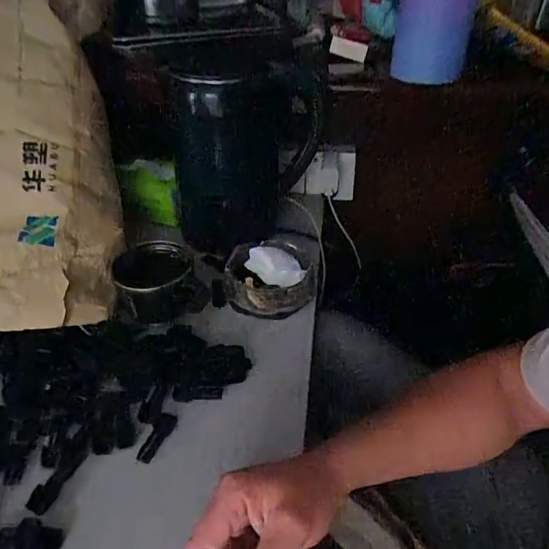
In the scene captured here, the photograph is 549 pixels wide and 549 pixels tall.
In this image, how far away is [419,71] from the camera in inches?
23.76

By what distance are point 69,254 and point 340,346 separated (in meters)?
0.353

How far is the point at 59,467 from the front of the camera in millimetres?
403

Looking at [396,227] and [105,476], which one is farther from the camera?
[396,227]

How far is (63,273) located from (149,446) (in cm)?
24.4

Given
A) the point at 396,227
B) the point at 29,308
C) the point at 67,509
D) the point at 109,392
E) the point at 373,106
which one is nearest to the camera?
the point at 67,509

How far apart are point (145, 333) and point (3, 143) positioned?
0.306 metres

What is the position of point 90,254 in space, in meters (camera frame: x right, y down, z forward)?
(-0.237, -0.025, 0.575)

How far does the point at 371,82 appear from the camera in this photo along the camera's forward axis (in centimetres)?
60.7

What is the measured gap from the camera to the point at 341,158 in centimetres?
73.6

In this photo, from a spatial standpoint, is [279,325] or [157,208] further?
[157,208]

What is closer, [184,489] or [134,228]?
[184,489]

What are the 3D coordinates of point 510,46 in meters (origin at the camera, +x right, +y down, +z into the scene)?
(0.331, -0.319, 0.625)

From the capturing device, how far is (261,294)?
1.765 ft

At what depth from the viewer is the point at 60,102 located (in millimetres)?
569

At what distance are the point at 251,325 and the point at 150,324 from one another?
0.122m

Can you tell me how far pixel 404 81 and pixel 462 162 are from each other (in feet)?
0.818

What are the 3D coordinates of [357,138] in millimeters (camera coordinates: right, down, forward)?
(133, -219, 718)

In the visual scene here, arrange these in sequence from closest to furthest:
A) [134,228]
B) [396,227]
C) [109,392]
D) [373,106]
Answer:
1. [109,392]
2. [373,106]
3. [134,228]
4. [396,227]

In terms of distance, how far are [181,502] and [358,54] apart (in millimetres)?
622

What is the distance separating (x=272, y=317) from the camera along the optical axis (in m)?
0.552

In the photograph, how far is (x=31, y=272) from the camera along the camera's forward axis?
0.537 metres

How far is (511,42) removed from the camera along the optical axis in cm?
62.3
